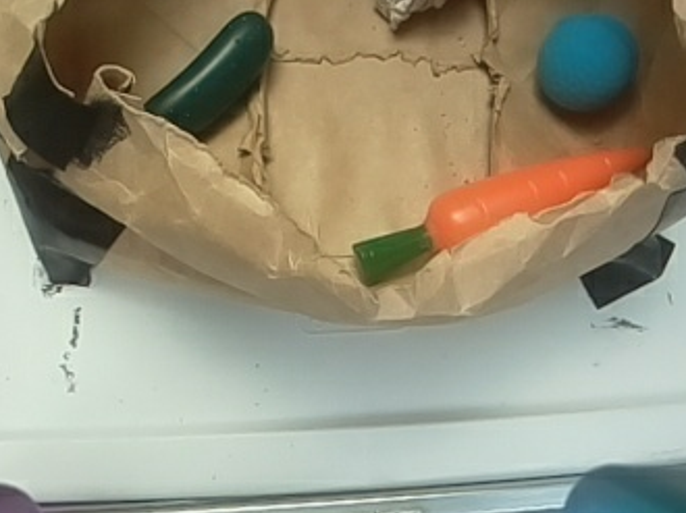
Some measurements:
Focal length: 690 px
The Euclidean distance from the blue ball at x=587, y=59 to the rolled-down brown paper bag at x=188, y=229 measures 181 mm.
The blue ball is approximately 38 mm in width.
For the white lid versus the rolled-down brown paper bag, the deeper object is the white lid.
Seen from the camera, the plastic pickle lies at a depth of 275 mm.
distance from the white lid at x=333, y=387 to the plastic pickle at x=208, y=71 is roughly 139 mm
